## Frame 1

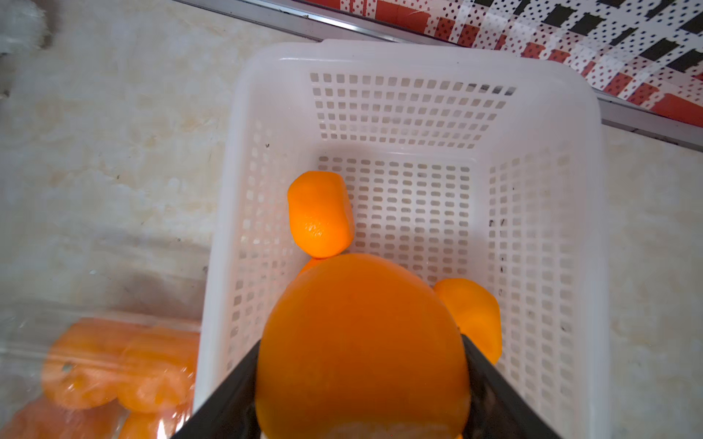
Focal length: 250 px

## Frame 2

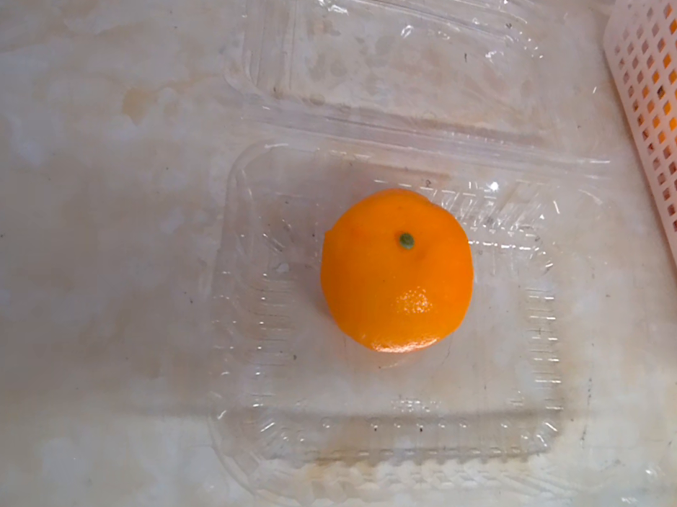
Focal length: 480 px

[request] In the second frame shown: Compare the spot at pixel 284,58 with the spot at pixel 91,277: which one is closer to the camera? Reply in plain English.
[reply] Between the spot at pixel 284,58 and the spot at pixel 91,277, the one more in the foreground is the spot at pixel 91,277.
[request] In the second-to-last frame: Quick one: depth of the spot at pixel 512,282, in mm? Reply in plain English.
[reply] Relative to the camera, the spot at pixel 512,282 sits at a depth of 228 mm.
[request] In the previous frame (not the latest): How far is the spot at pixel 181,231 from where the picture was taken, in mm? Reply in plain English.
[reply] The spot at pixel 181,231 has a depth from the camera of 282 mm.
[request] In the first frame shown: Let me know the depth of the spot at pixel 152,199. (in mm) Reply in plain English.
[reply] Along the camera's viewing axis, the spot at pixel 152,199 is 285 mm out.
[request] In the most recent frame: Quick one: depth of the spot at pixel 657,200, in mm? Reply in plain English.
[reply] The z-distance from the camera to the spot at pixel 657,200 is 298 mm.
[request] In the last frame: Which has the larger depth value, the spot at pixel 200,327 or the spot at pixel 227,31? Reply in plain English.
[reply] Measured from the camera, the farther of the spot at pixel 200,327 and the spot at pixel 227,31 is the spot at pixel 227,31.
